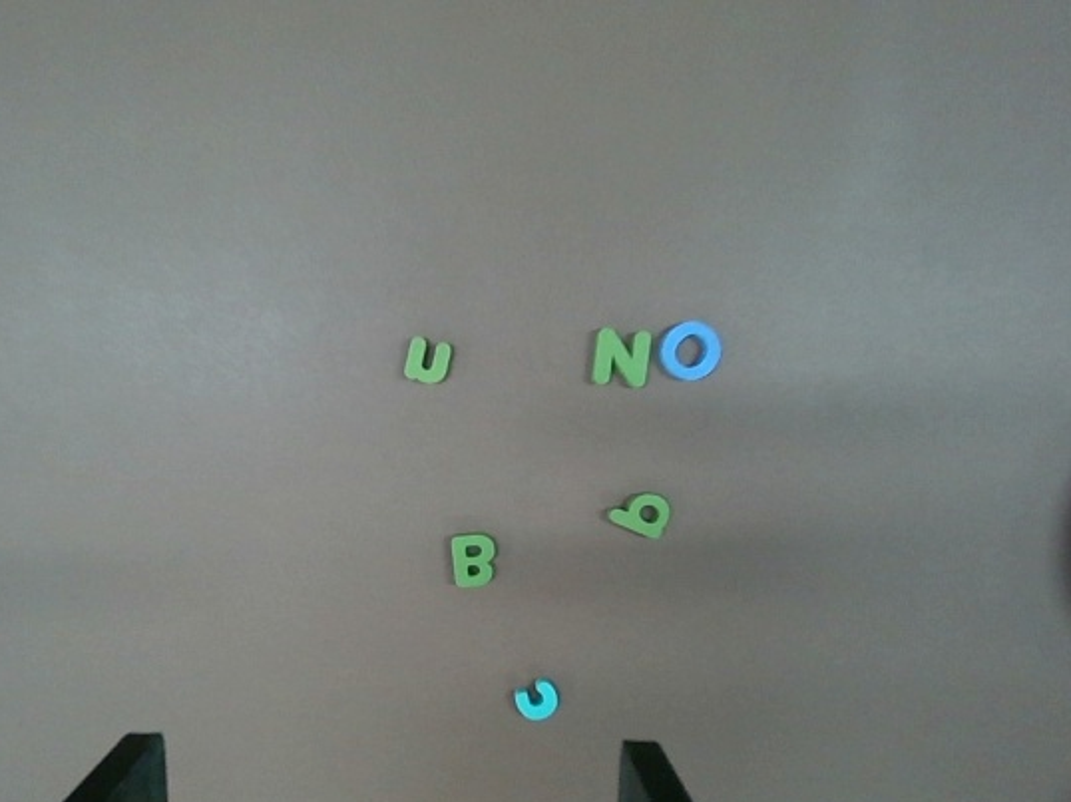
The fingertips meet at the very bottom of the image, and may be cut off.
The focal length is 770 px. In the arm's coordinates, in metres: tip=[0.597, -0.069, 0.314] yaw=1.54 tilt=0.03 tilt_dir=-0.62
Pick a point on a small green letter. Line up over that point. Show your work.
Small green letter: at (472, 552)
Going straight down, the gripper lands at: (434, 531)
Offset right in the picture ≈ 0.022 m
Offset up in the picture ≈ -0.013 m
Picture right, in the arm's axes = (cos(yaw), sin(yaw)) = (cos(1.54), sin(1.54)) = (0.031, 1.000)
Picture up, in the arm's axes = (-sin(yaw), cos(yaw)) = (-1.000, 0.031)
Move = offset right × picture right + offset up × picture up = 0.022 × (0.031, 1.000) + (-0.013) × (-1.000, 0.031) = (0.014, 0.022) m
New position = tip + move = (0.597, -0.069) + (0.014, 0.022) = (0.611, -0.047) m
Length of the move = √(0.014² + 0.022²) = 0.026 m
Lined up to begin with (within 0.02 m)? 0.026 ≥ 0.02, so no
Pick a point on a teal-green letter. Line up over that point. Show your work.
Teal-green letter: at (421, 369)
Going straight down, the gripper lands at: (434, 531)
Offset right in the picture ≈ -0.006 m
Offset up in the picture ≈ 0.097 m
Picture right, in the arm's axes = (cos(yaw), sin(yaw)) = (cos(1.54), sin(1.54)) = (0.031, 1.000)
Picture up, in the arm's axes = (-sin(yaw), cos(yaw)) = (-1.000, 0.031)
Move = offset right × picture right + offset up × picture up = -0.006 × (0.031, 1.000) + 0.097 × (-1.000, 0.031) = (-0.097, -0.003) m
New position = tip + move = (0.597, -0.069) + (-0.097, -0.003) = (0.500, -0.072) m
Length of the move = √((-0.097)² + (-0.003)²) = 0.097 m
Lined up to begin with (within 0.02 m)? 0.097 ≥ 0.02, so no
